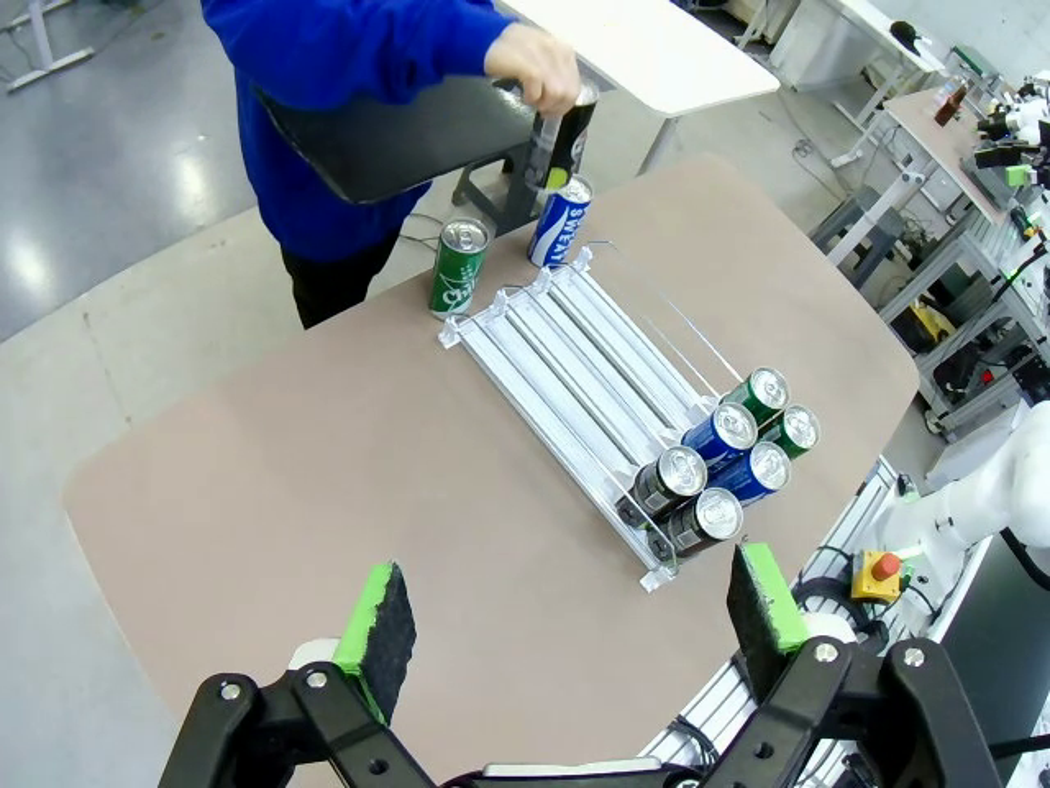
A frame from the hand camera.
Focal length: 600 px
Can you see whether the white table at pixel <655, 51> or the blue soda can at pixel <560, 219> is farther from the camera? The white table
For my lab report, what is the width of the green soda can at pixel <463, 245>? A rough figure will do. 0.05 m
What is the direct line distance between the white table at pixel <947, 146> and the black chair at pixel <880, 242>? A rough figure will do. 0.60 m
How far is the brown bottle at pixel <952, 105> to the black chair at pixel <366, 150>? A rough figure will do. 2.14 m
